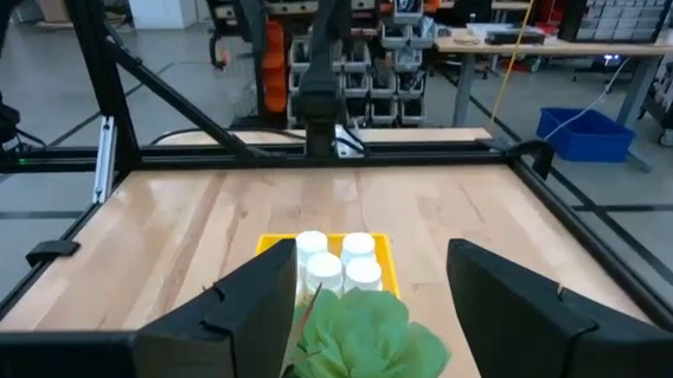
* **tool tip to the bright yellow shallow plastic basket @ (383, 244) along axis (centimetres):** 31.5
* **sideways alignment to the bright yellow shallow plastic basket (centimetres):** right by 4.8
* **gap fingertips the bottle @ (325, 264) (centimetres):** 29.2
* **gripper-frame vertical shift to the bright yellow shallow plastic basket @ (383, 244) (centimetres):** down by 17.0
